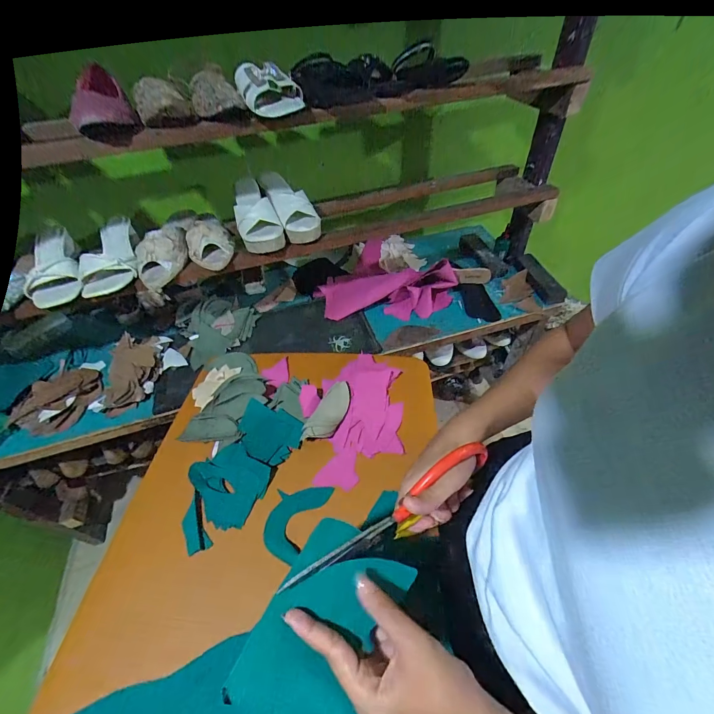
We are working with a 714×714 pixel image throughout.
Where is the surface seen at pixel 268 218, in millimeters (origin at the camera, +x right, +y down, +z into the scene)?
(-187, -291, 726)

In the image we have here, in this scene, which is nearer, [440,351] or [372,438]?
[372,438]

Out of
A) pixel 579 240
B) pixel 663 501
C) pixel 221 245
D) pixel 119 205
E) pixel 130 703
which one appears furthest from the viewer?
pixel 579 240

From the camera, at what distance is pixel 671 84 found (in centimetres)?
81.8

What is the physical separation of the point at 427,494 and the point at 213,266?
63.2 centimetres

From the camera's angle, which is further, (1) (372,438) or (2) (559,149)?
(2) (559,149)

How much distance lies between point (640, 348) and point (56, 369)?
3.898 ft

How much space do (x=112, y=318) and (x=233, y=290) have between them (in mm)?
358

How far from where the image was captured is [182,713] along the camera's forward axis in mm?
395

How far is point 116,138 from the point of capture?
551 mm

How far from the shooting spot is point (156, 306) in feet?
3.37

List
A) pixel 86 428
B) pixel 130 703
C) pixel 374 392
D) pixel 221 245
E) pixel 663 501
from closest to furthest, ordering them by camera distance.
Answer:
pixel 663 501
pixel 130 703
pixel 374 392
pixel 221 245
pixel 86 428

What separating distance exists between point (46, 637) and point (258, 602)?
3.474 feet

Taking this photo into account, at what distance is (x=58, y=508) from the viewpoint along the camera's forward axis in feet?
3.58

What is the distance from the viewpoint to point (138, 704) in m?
0.40

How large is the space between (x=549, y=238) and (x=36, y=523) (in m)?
1.78

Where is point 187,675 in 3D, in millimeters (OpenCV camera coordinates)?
(-205, 384, 416)

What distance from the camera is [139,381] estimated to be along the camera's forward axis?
2.788 feet

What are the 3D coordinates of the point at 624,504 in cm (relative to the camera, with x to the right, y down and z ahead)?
(12.8, 7.1, 16.6)

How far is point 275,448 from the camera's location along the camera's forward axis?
0.58 meters

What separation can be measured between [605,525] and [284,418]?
506 mm

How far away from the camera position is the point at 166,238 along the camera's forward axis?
0.70m

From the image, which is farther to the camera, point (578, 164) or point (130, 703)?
point (578, 164)
